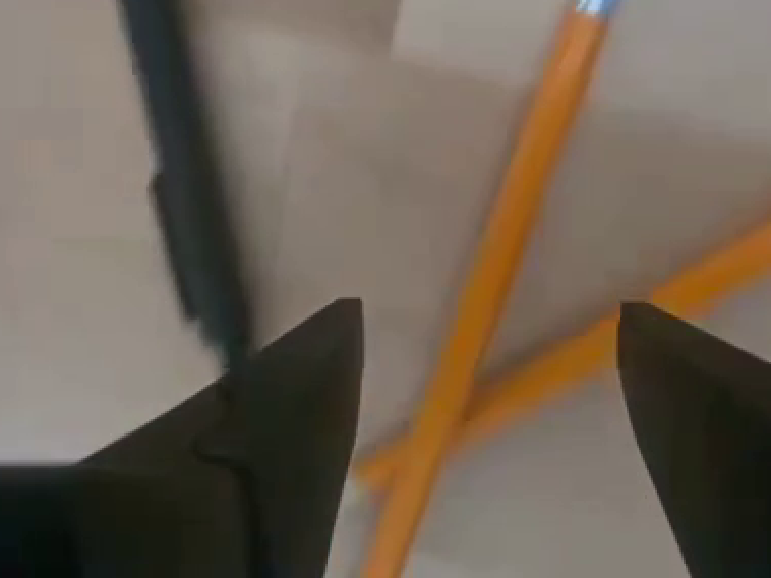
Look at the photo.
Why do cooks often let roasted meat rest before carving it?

Resting helps the meat keep more of its juices when it is cut.

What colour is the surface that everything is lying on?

Pale greyish beige

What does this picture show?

It is a blurry close-up of two crossed orange sticks that look like pencils and a dark pen-like object on a pale surface, with dark gripper fingers at the bottom.

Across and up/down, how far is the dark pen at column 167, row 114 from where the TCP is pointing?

Left by 6.2 centimeters and up by 3.0 centimeters.

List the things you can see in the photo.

Two orange pencil-like sticks, a dark pen-like object, a pale surface and two dark gripper fingers.

